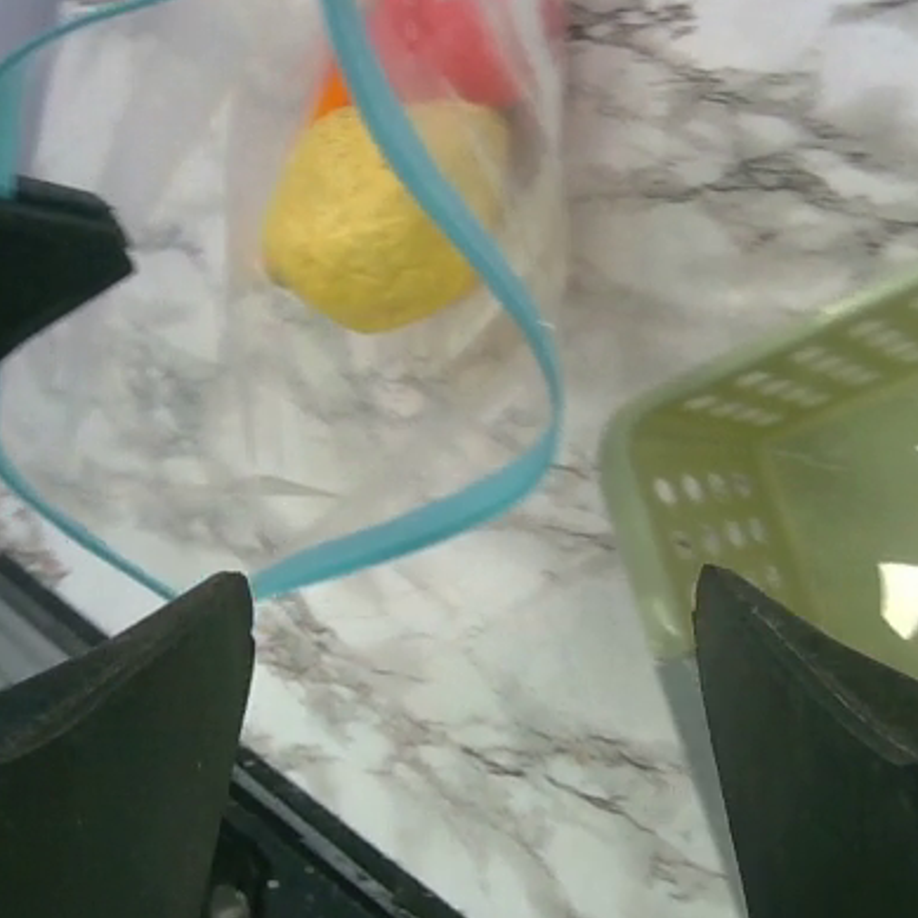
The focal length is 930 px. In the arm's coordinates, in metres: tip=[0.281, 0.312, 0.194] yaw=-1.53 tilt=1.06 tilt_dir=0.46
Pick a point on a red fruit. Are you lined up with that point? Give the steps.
Red fruit: at (442, 22)
Going straight down, the gripper lands at: (816, 553)
Error right in the image ≈ -0.090 m
Error up in the image ≈ 0.168 m
Image right, in the arm's axes = (cos(yaw), sin(yaw)) = (cos(-1.53), sin(-1.53)) = (0.041, -0.999)
Image up, in the arm's axes = (-sin(yaw), cos(yaw)) = (0.999, 0.041)
Move = error right · image right + error up · image up = -0.090 · (0.041, -0.999) + 0.168 · (0.999, 0.041) = (0.164, 0.097) m
Target = tip + move = (0.281, 0.312) + (0.164, 0.097) = (0.445, 0.409) m
Distance to move = √(0.164² + 0.097²) = 0.191 m
Lined up (within 0.02 m)? 0.191 ≥ 0.02, so no
